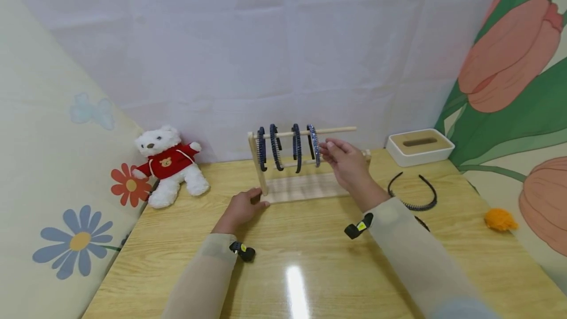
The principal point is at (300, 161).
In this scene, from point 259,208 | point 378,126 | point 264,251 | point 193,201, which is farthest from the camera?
point 378,126

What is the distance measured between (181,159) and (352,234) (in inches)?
22.57

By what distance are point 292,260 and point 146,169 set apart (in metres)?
0.546

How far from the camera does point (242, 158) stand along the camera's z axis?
774 mm

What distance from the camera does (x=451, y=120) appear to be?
0.700 m

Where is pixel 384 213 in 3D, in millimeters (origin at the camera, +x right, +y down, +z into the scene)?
(164, 113, 419)

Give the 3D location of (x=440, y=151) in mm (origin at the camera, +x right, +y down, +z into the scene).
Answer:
(459, -31, 706)

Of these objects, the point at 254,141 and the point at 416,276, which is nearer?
the point at 416,276

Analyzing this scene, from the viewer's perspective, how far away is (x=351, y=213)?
617mm

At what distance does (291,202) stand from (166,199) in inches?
14.75

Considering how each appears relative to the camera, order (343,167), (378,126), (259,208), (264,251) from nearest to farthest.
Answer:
(343,167) < (264,251) < (259,208) < (378,126)

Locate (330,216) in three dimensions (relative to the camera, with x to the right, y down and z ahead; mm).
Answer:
(86, 176, 614)

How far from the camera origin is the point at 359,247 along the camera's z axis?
1.778ft

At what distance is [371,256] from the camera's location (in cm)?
52.3

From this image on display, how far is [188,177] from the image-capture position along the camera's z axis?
2.263ft

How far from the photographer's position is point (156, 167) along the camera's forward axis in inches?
26.99

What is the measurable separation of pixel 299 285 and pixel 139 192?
57.6 cm

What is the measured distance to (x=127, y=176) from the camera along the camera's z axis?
0.638m

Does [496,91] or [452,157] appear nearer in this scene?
[496,91]

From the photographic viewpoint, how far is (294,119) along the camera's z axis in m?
0.677

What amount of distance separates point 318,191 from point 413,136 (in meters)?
0.395

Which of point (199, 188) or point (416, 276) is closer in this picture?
point (416, 276)

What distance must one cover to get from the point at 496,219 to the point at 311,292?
1.585ft
